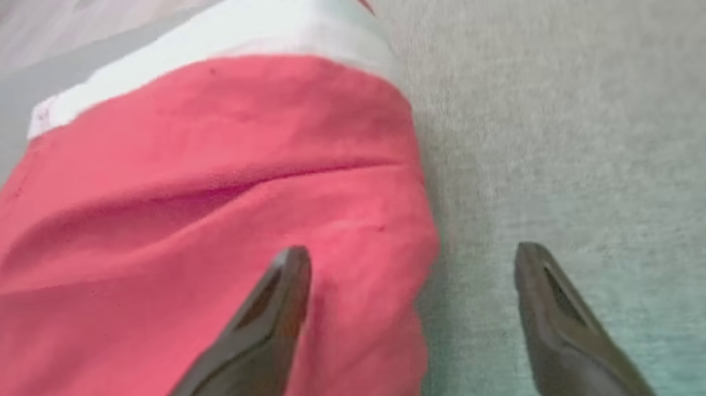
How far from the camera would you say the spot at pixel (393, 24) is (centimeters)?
22.5 centimeters

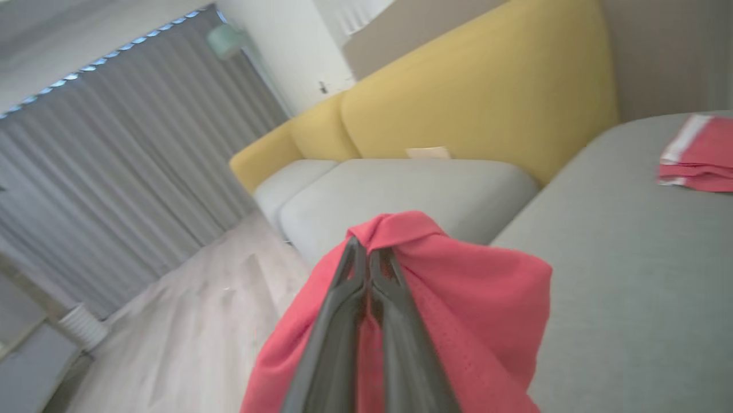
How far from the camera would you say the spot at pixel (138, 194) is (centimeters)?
294.2 centimeters

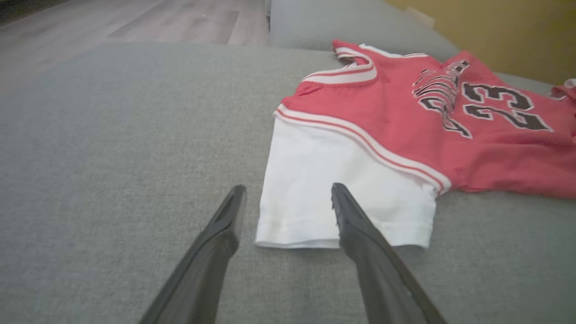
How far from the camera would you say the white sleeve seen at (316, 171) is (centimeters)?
17.0 centimeters

